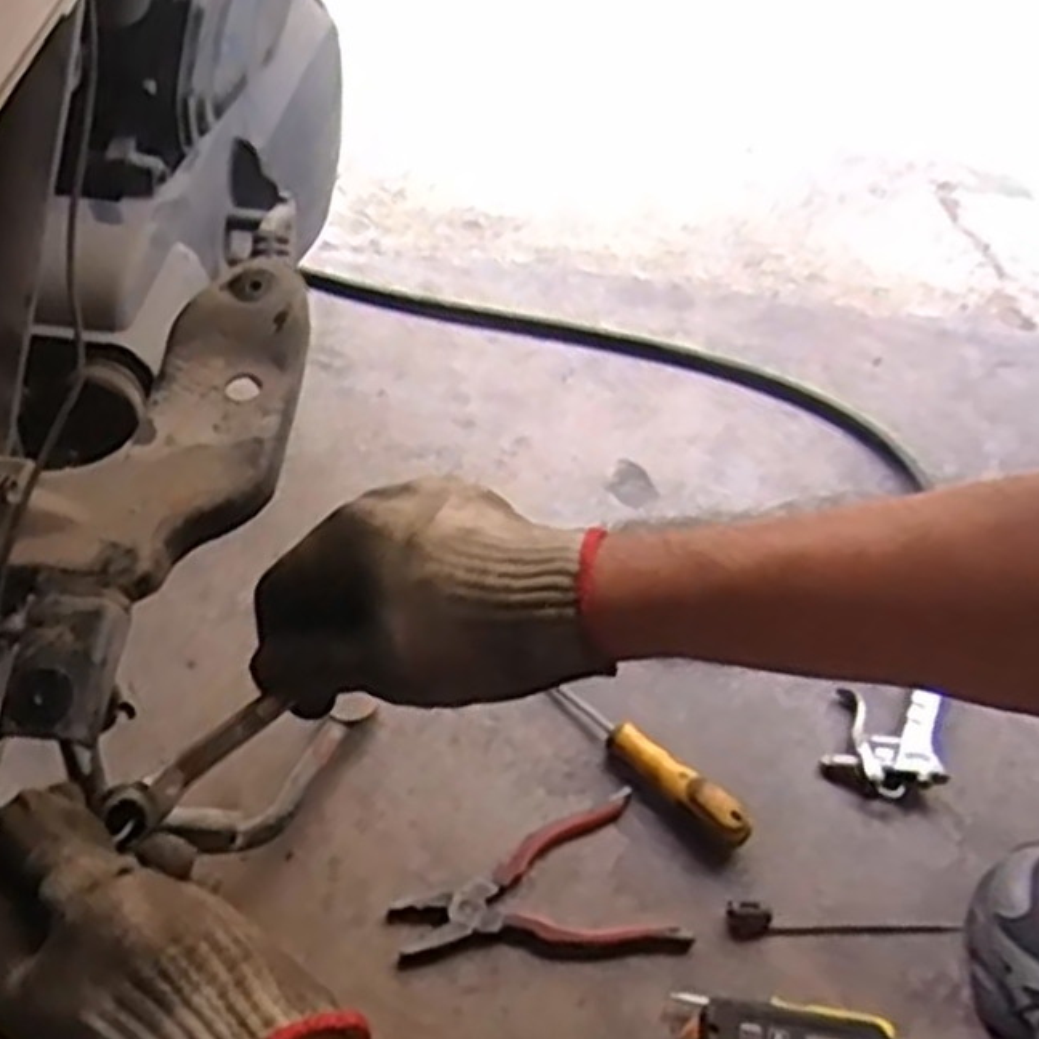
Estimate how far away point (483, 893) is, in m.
0.756
